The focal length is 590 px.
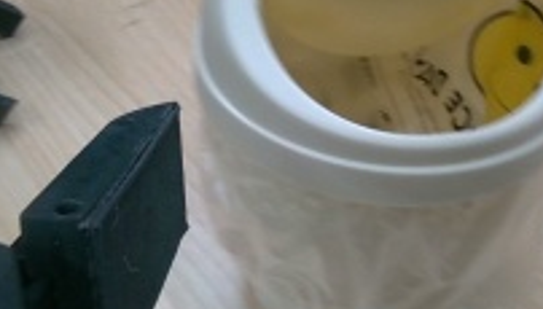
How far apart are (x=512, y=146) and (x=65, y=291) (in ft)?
0.42

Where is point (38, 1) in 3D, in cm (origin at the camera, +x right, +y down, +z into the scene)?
(-18.3, -12.2, 46.9)

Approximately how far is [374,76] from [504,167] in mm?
138

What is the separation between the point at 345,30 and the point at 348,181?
2.54 inches

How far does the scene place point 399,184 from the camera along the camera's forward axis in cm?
16.0

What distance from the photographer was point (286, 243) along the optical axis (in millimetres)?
190

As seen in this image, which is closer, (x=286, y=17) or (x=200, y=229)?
(x=286, y=17)

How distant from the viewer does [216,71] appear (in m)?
0.18

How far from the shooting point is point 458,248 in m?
0.18

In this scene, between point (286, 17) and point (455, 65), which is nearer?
point (286, 17)

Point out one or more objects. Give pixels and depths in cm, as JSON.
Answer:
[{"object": "bin", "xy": [399, 114], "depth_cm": 29.8}]

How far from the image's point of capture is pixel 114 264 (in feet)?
0.24

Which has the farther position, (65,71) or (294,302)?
(65,71)

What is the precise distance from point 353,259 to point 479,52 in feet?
0.40

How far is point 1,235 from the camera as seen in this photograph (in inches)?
12.69

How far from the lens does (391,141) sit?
6.10 inches

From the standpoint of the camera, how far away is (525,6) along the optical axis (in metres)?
0.22

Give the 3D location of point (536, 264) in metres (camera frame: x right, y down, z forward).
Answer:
(0.132, 0.055, 0.285)
